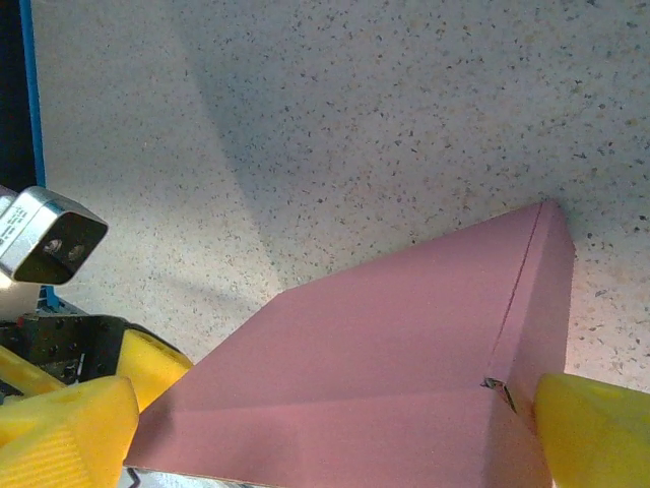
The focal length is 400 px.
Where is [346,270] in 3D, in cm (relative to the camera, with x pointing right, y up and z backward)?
(1.4, -1.6, -27.1)

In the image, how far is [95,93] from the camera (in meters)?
0.483

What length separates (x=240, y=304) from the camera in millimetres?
354

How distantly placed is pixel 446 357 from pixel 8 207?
21.0 cm

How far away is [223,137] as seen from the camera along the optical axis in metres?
0.343

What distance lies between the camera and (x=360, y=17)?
24.9 cm

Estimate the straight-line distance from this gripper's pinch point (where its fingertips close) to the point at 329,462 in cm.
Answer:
1.9

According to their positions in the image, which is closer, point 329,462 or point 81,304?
point 329,462

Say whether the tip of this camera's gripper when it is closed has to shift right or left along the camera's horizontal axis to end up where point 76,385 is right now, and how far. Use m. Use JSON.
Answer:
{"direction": "left", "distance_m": 0.055}

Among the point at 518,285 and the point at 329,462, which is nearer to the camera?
the point at 329,462

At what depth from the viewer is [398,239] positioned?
25.0 cm

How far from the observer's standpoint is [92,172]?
513 millimetres

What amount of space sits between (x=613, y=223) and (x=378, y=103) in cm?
14.4

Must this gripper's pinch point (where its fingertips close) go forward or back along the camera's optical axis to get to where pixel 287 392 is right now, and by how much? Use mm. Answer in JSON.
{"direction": "forward", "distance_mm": 47}

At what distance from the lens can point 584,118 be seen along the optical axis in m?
0.183

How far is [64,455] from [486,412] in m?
0.083

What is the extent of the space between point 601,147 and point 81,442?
219 millimetres

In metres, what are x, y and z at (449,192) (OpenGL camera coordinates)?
(0.070, 0.032, -0.226)

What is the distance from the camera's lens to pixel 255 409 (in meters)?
0.142

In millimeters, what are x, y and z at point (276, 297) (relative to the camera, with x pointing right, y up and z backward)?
(-38, -38, -305)

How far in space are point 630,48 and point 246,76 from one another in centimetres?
25.0

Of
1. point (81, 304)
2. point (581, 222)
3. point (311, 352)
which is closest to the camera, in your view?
point (311, 352)

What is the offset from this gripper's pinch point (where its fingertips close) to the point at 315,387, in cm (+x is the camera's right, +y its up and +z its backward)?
(-0.5, -1.2, -4.1)

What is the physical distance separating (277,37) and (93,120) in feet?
1.069

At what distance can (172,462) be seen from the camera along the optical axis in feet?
0.484

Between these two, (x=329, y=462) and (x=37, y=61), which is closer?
(x=329, y=462)

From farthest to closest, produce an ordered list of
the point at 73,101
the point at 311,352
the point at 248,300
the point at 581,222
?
the point at 73,101
the point at 248,300
the point at 581,222
the point at 311,352
